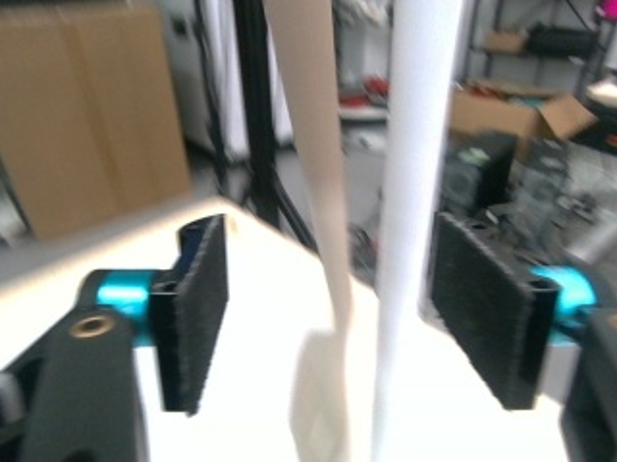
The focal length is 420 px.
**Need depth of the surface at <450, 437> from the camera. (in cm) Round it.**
The depth is 37 centimetres.

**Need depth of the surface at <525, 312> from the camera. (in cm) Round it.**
The depth is 7 centimetres.

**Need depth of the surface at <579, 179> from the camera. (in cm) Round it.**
The depth is 213 centimetres.

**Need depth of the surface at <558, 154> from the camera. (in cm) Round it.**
The depth is 162 centimetres.

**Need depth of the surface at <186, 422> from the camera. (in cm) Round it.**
The depth is 39 centimetres.

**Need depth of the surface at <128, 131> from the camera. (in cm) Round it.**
The depth is 179 centimetres.

